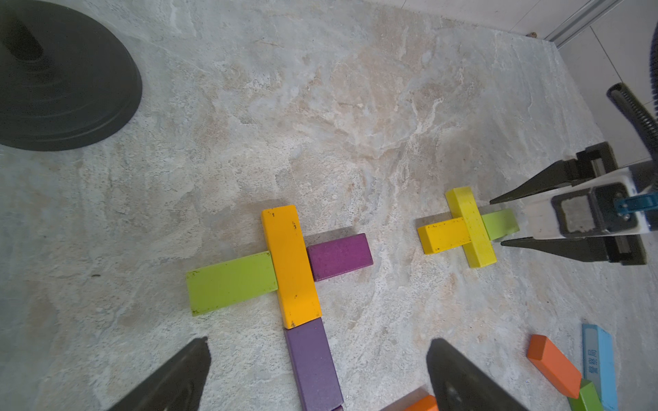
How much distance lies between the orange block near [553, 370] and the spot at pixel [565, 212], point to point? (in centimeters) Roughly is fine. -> 18
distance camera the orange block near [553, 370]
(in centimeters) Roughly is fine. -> 25
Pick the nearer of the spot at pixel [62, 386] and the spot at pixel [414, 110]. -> spot at pixel [62, 386]
